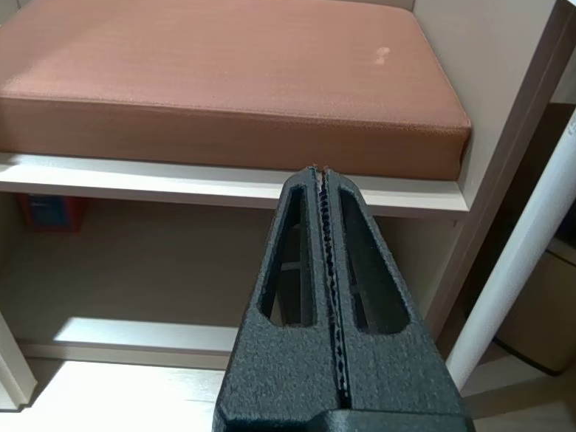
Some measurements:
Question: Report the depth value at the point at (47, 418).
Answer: 78.5 cm

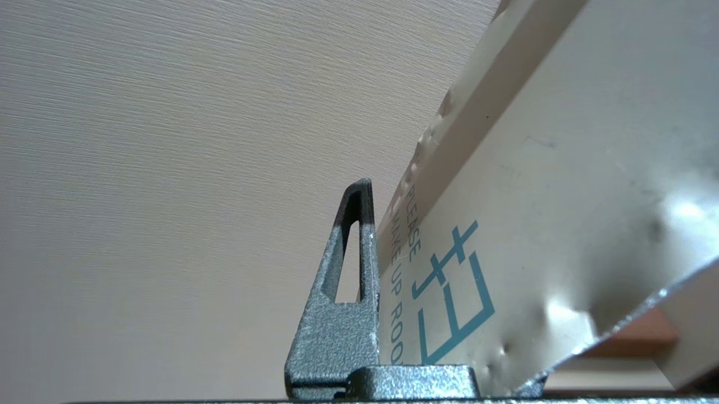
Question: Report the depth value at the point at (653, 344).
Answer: 73.0 cm

